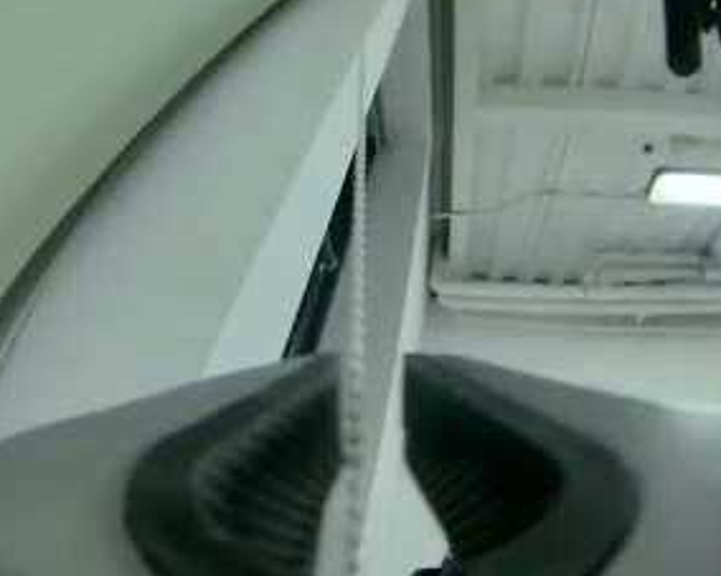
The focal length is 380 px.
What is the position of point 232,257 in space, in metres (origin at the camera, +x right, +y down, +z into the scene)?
(-0.080, -0.017, 0.235)

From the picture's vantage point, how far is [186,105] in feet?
1.115

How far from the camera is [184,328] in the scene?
211mm

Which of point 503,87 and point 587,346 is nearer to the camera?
point 503,87

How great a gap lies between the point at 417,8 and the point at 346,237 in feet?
2.644

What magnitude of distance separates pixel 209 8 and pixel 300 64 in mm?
118

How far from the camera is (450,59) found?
1.277 metres

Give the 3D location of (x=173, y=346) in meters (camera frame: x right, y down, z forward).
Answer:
(-0.101, 0.036, 0.205)

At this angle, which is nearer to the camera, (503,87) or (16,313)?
(16,313)

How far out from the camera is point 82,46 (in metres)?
0.194

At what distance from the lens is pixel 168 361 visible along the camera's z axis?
0.660 feet

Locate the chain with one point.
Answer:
[354, 290]

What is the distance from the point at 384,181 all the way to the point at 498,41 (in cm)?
75.9

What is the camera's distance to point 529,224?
86.55 inches

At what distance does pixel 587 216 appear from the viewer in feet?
6.686

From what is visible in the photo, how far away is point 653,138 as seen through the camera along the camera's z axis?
1498mm

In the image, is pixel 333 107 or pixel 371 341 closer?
pixel 333 107

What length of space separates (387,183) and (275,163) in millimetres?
1138
